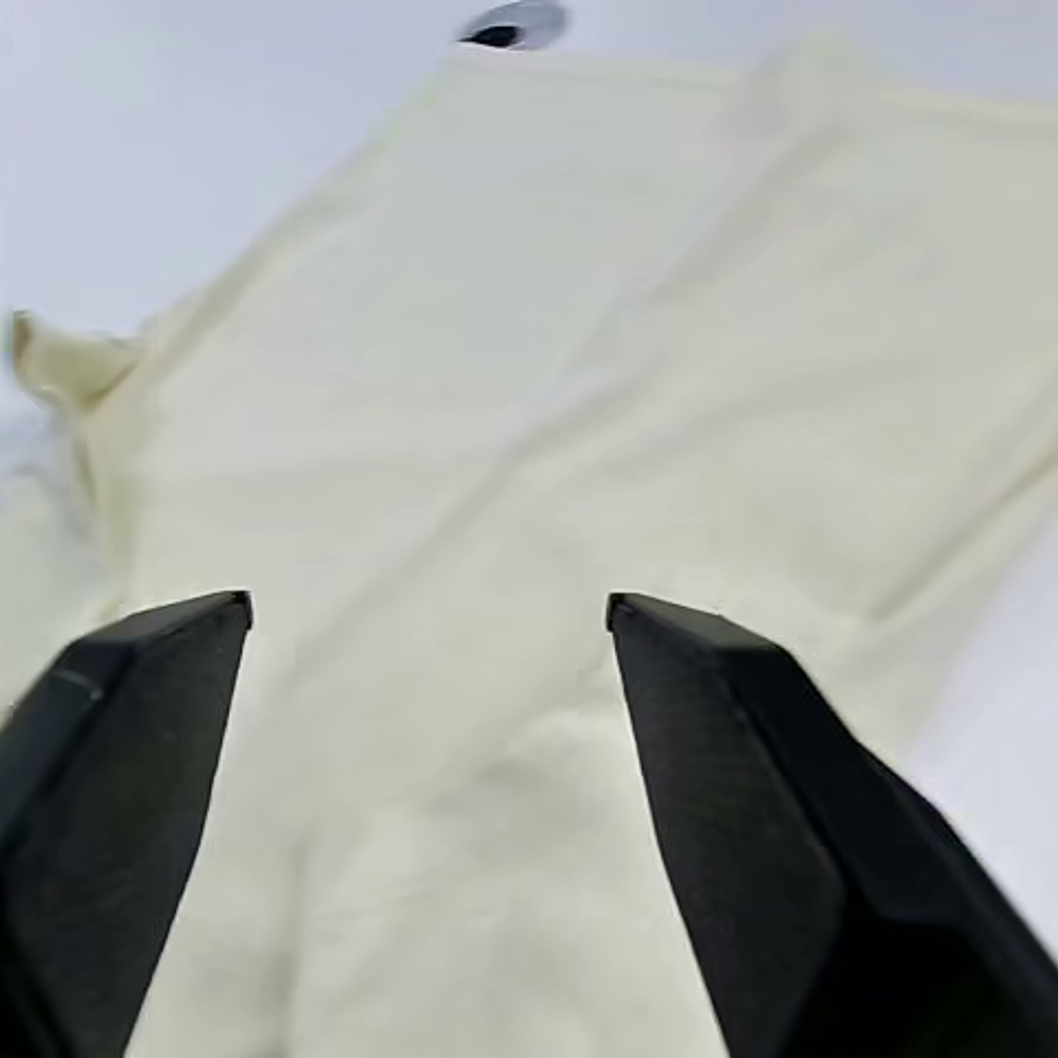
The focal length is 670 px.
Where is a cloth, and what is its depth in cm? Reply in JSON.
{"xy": [768, 347], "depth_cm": 21.4}
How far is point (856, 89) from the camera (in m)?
0.268
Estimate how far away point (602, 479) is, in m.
0.202
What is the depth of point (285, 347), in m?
0.264
